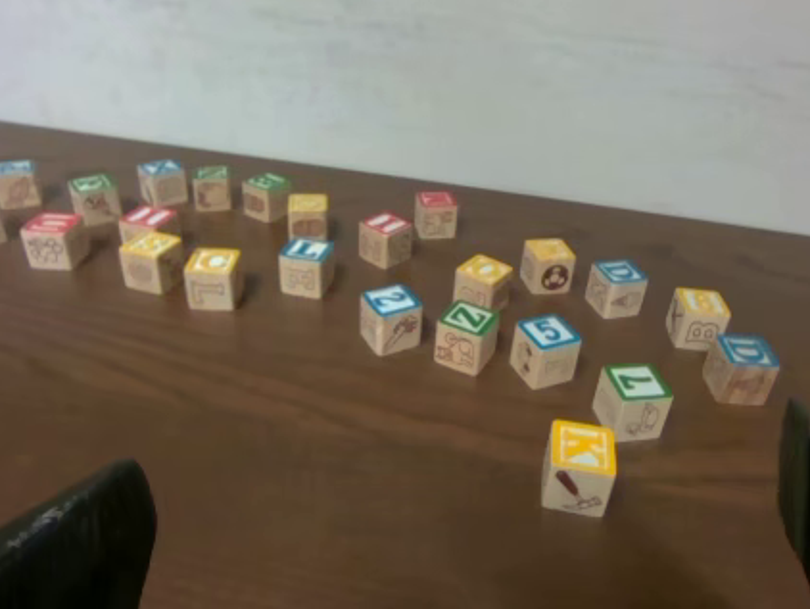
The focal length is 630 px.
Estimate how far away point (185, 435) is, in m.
0.32
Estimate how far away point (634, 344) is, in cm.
42.2
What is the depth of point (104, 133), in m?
0.67
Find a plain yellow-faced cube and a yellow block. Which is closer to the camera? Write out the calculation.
Plain yellow-faced cube: pixel (152, 256), depth ≈ 40.9 cm
Yellow block: pixel (582, 442), depth ≈ 29.8 cm
Depths: 29.8 < 40.9
Closer: yellow block
